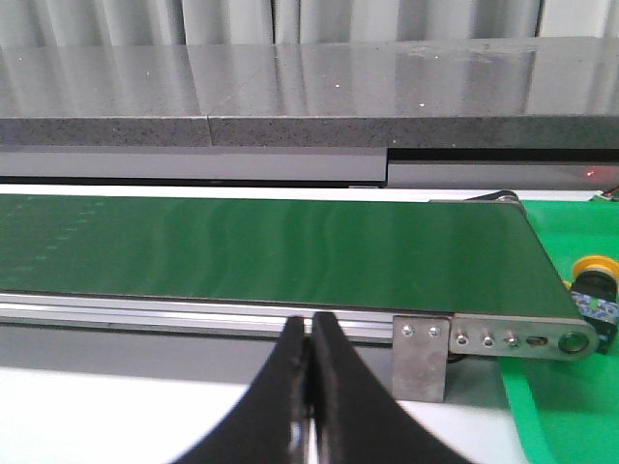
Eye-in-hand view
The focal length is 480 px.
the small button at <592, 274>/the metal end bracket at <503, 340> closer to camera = metal end bracket
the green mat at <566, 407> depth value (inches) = 12
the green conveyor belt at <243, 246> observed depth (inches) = 15
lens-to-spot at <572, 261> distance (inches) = 18
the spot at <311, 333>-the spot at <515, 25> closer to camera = spot at <311, 333>
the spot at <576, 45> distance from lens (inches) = 38
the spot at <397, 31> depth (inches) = 46
